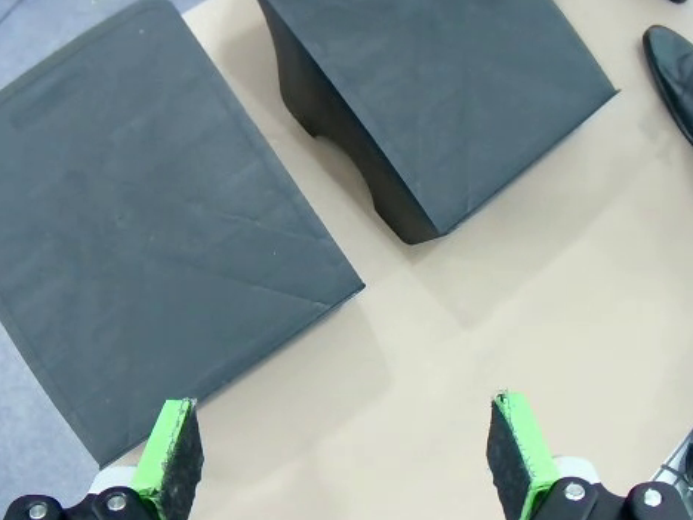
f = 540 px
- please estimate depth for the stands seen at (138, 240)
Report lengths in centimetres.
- 31.8 centimetres
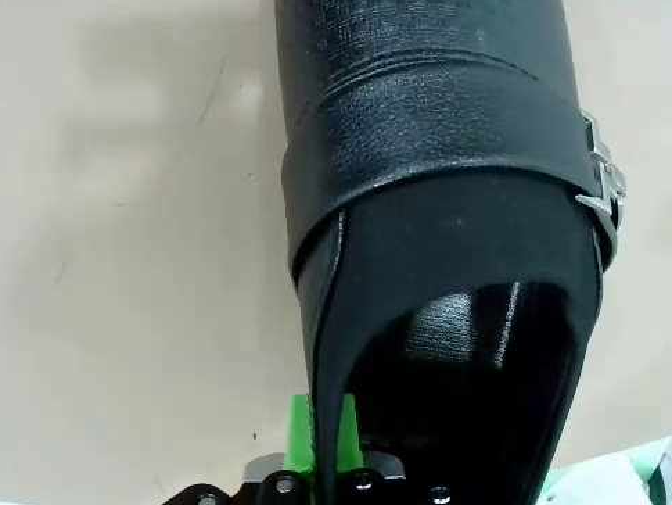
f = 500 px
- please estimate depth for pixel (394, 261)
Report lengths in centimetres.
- 8.1 centimetres
